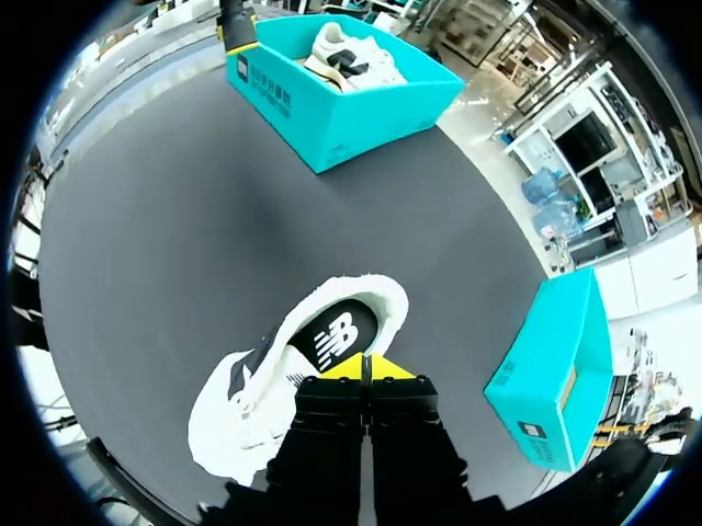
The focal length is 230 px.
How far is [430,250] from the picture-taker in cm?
33.1

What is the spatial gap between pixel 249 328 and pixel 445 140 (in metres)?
0.498

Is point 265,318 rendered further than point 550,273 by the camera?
No

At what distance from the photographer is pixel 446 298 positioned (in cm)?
32.0

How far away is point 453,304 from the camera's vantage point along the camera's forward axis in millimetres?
321

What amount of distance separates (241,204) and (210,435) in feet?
0.901

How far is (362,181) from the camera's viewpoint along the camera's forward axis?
32.4 centimetres

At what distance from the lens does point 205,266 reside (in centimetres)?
22.7

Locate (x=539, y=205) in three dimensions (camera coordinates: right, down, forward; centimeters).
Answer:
(178.8, -67.5, 186.7)

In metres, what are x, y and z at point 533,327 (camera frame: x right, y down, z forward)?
(0.300, 0.105, 0.332)

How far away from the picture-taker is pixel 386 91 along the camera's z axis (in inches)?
8.27

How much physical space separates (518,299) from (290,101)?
499 mm

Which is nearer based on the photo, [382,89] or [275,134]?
[382,89]

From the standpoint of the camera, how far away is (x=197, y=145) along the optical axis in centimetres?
25.5

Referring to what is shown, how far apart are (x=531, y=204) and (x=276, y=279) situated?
8.270 ft

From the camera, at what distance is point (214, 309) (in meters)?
0.220

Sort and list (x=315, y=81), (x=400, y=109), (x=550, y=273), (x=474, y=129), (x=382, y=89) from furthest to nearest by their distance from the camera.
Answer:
(x=474, y=129) > (x=550, y=273) > (x=400, y=109) > (x=382, y=89) > (x=315, y=81)

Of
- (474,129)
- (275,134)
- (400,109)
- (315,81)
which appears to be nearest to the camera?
(315,81)

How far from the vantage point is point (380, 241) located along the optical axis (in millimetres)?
307

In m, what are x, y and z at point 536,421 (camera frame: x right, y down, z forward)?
(0.256, 0.231, 0.222)

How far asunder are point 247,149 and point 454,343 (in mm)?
423

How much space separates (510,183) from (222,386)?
2.445m

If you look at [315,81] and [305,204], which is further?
[305,204]
